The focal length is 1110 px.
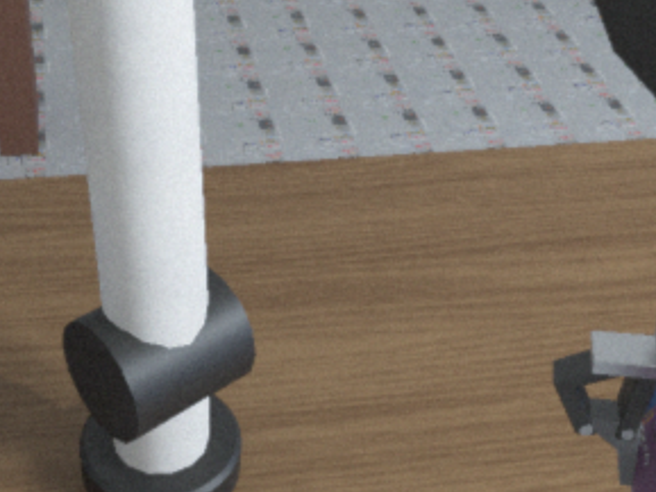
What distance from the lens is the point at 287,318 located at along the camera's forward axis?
39.11 inches

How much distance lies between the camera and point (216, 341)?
752 mm

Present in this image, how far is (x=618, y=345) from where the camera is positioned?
0.42 meters

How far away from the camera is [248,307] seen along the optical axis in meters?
1.00

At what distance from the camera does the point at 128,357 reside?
716 millimetres

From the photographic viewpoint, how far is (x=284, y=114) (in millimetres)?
2367
